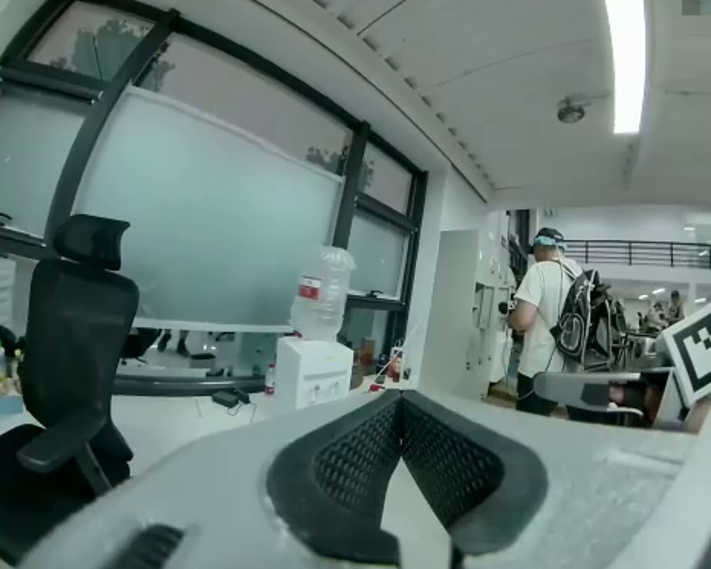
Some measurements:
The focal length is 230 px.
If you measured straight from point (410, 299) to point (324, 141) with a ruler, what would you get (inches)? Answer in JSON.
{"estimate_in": 65.3}
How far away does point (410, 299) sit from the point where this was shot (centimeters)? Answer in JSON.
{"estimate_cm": 230.6}
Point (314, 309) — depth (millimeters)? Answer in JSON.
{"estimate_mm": 1112}
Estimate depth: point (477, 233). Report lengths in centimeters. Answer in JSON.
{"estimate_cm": 183.6}
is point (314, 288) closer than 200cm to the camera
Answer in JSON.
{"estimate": true}
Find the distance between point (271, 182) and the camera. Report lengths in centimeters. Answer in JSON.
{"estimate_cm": 147.6}
